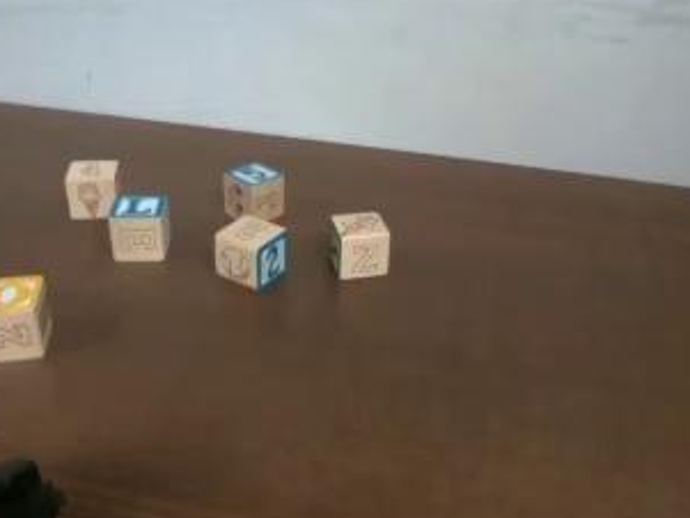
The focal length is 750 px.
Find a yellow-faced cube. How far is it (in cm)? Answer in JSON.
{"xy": [10, 317], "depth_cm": 35.7}
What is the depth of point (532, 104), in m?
0.601
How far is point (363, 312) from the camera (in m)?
0.427
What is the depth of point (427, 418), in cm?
35.4
